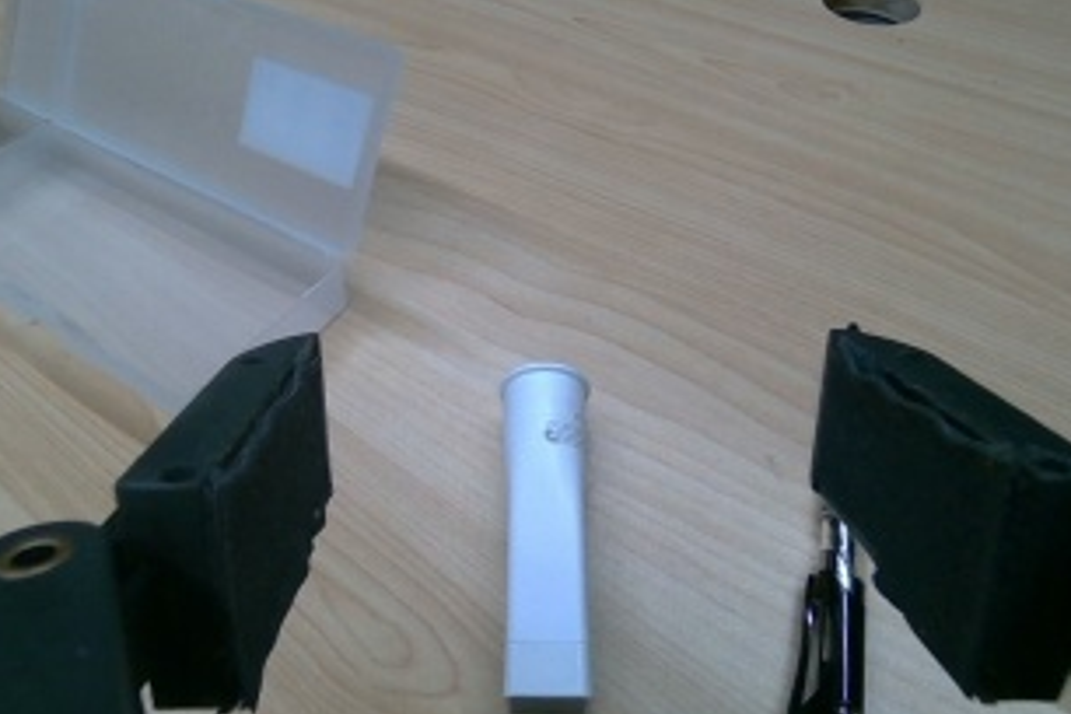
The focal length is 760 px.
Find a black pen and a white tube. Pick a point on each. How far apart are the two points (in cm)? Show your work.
Black pen: pixel (831, 649), depth ≈ 18.4 cm
White tube: pixel (547, 537), depth ≈ 18.8 cm
Offset across the image ≈ 7.4 cm
Depth offset = 18.8 − 18.4 = 0.4 cm
Straight-line distance = √(offset across the image² + depth offset²) = √(7.4² + 0.4²) = 7.4 cm
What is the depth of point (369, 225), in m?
0.299
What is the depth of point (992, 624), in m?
0.070
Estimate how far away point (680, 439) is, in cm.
22.9
